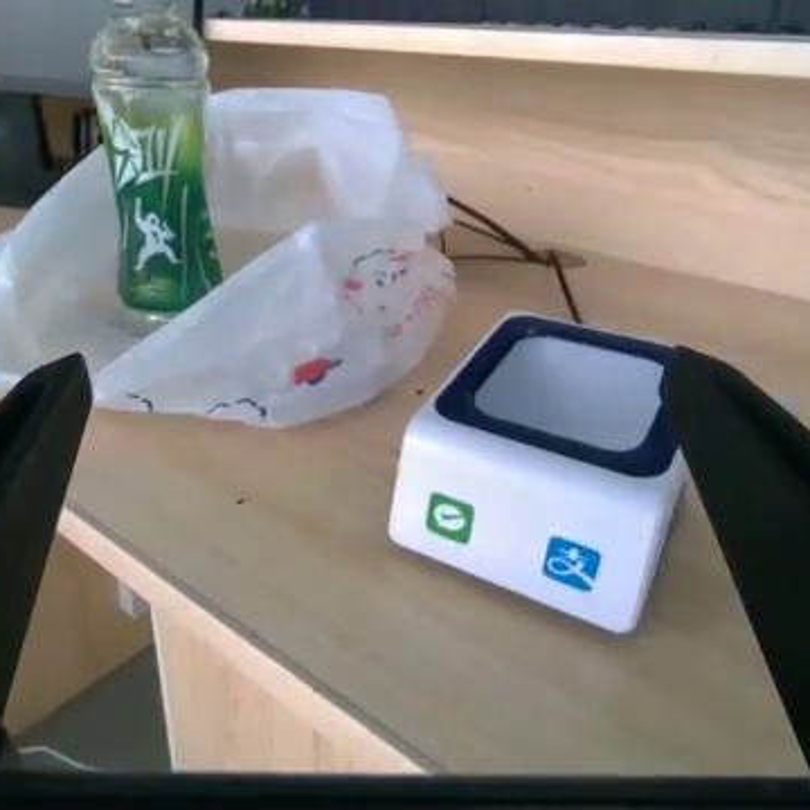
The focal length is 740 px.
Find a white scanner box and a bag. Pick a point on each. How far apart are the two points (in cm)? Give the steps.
White scanner box: pixel (543, 469), depth: about 25.4 cm
Bag: pixel (309, 334), depth: about 36.7 cm
Difference in the image plane: about 10.1 cm
Depth difference = 36.7 - 25.4 = 11.3 cm
Distance = sqrt(difference in the image plane^2 + depth difference^2) = sqrt(10.1^2 + 11.3^2) = 15.2 cm
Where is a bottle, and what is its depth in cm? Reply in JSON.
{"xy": [147, 52], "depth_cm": 40.3}
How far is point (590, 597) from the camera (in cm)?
25.7
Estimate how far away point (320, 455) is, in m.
0.361
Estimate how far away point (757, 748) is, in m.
0.226
